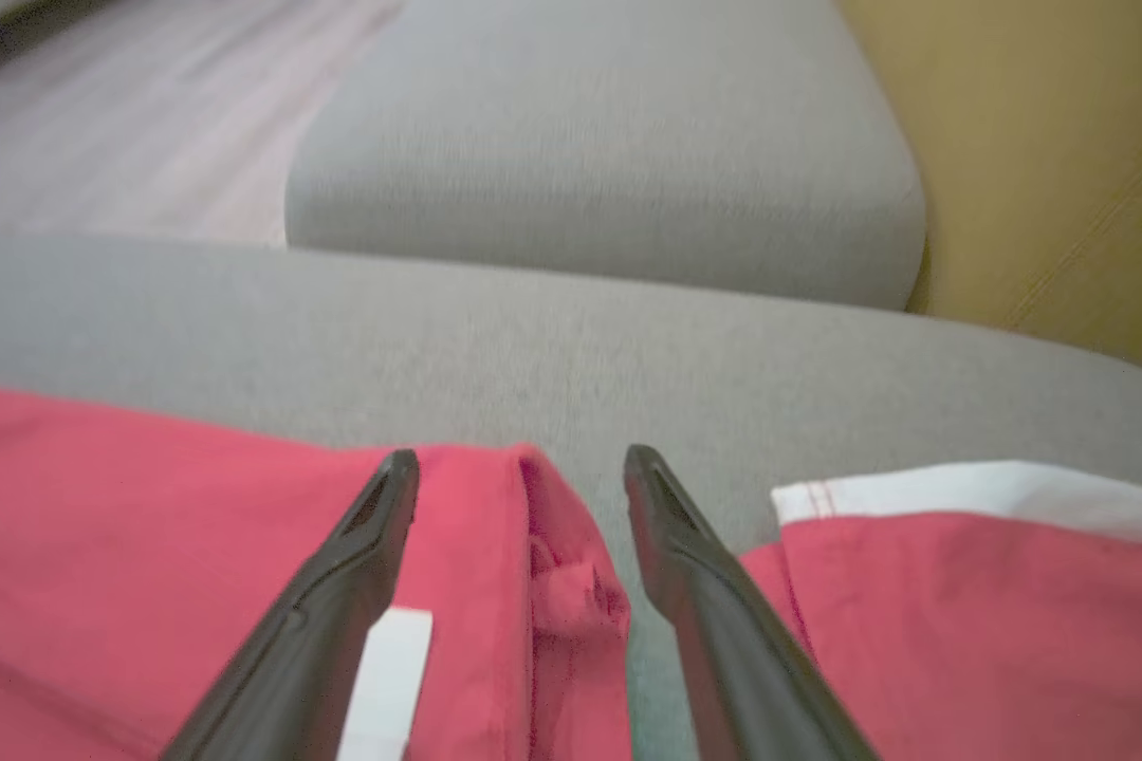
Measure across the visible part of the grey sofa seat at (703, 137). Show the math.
True size: about 50.6 cm
Edges: (333, 98), (910, 159)
Apparent size = sqrt((910 - 333)^2 + (159 - 98)^2) = 580 px
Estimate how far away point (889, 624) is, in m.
0.14
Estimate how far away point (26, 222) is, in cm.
103.8
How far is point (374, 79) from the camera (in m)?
0.50
